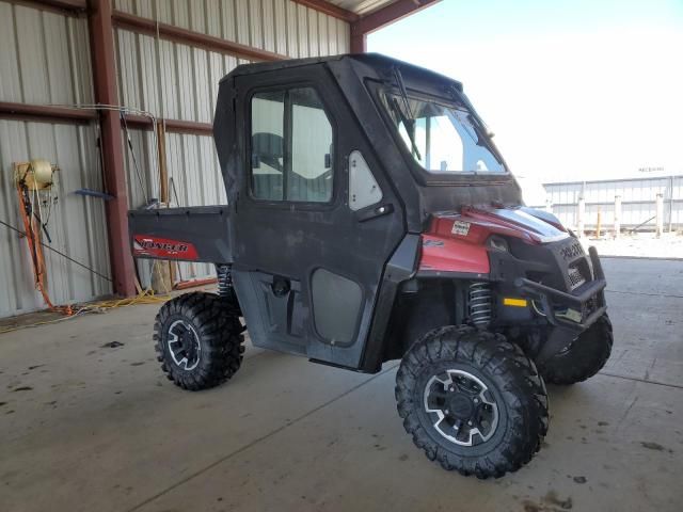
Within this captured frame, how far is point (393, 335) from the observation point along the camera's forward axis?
2.78m

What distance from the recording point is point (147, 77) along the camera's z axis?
7293 millimetres

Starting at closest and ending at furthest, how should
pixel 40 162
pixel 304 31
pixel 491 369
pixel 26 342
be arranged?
pixel 491 369, pixel 26 342, pixel 40 162, pixel 304 31

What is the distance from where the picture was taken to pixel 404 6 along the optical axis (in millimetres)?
9555

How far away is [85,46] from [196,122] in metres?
1.84

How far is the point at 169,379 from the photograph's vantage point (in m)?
3.56

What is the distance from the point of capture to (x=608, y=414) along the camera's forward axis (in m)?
2.93

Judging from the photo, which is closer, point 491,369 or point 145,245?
point 491,369

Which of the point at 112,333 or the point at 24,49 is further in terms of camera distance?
the point at 24,49

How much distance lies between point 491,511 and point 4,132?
21.7ft

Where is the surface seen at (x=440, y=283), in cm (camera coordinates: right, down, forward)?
(53, 15, 264)

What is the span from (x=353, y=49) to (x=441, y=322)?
927cm

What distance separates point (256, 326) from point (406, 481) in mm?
1303

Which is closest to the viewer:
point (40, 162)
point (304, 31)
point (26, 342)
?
point (26, 342)

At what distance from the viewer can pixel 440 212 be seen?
249cm

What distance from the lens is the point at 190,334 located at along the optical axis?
135 inches

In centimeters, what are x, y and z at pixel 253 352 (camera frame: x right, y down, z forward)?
(-78, 85, 437)

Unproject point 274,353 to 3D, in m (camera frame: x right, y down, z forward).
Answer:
(-0.58, 0.84, 4.27)

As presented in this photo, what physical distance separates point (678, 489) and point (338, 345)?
1674mm

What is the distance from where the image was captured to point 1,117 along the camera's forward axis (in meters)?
5.90

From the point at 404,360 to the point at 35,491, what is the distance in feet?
6.04

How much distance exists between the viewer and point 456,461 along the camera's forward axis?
7.60ft
